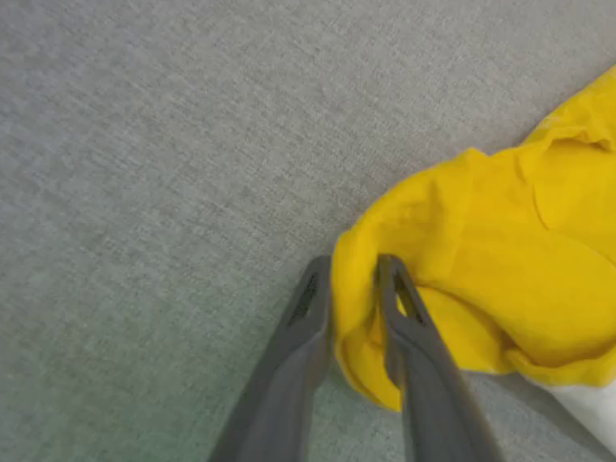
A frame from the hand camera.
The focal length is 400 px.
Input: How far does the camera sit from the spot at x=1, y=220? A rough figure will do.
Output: About 10 centimeters.
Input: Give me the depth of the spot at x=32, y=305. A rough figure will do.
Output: About 10 centimeters.
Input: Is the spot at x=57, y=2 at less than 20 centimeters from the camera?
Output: Yes.
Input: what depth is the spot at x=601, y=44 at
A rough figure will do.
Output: About 21 centimeters.
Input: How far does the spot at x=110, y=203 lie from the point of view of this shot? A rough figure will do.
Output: About 11 centimeters.
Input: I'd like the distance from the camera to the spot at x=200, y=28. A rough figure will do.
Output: About 13 centimeters.
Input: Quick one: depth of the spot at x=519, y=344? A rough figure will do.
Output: About 12 centimeters.
